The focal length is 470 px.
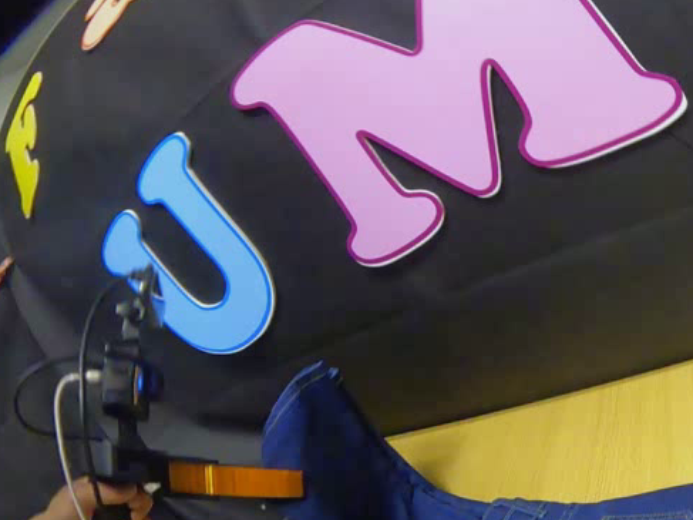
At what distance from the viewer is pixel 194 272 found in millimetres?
644

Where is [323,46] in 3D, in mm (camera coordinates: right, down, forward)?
(-47, -231, 403)

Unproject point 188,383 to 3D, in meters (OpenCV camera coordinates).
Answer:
(-0.313, 0.228, 0.799)

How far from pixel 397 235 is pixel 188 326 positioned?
0.417 meters

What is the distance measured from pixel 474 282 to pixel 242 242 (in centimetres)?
29.5

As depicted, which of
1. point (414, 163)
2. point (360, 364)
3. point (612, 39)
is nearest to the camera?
point (612, 39)

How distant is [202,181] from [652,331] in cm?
57.2

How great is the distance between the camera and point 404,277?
1.641 ft

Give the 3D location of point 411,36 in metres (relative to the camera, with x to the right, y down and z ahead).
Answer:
(0.031, -0.224, 0.363)

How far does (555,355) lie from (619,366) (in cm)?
8.1

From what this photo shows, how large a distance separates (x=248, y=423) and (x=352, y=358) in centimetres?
32.0

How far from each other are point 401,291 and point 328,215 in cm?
12.8

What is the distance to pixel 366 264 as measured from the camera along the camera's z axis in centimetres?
51.0

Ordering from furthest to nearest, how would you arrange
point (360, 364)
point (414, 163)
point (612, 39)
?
1. point (360, 364)
2. point (414, 163)
3. point (612, 39)

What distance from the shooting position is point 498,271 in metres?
0.447

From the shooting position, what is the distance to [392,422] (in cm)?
67.6

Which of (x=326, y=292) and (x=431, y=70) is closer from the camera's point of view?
(x=431, y=70)

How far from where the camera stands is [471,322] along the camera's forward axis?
50.0 centimetres

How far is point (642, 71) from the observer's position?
28.7cm

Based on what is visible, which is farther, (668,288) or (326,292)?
(326,292)

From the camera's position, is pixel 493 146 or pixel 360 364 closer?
pixel 493 146

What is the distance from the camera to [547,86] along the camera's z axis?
1.087ft

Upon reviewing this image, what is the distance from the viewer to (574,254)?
399 millimetres
